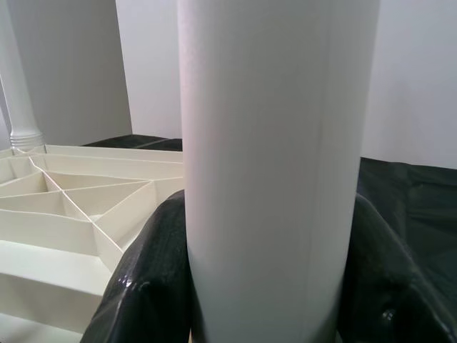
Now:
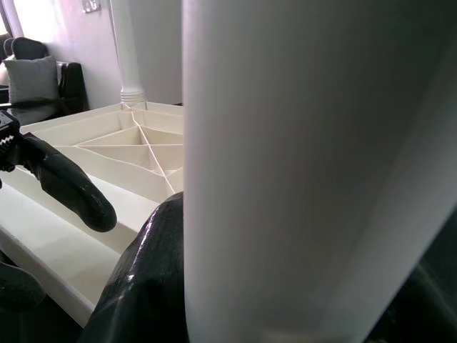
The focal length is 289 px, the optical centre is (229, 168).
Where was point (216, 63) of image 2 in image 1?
[258, 114]
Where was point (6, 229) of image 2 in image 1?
out of view
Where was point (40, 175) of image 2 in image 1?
out of view
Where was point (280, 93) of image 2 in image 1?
[317, 137]
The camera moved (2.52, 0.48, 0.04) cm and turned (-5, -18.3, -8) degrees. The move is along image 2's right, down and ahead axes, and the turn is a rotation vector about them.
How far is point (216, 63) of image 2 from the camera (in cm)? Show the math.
Same point in image 1: (258, 114)
Lens distortion: small
With the camera's turn undone = (258, 114) rotated by (5, 18.3, 8) degrees = (370, 93)
Shift in x = 370 - 216 = 154 px
Pixels from centre = 370 - 229 = 141 px
Depth = (focal length * move right - pixels from centre * move ahead) / shift = (289 * 2.52 - 141 * 0.04) / 154 = (728.28 - 5.64) / 154 = 722.64 / 154 = 4.7 cm
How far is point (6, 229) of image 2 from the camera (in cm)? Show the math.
Same point in image 1: out of view, so can't triangulate
Depth ≈ 27.2 cm
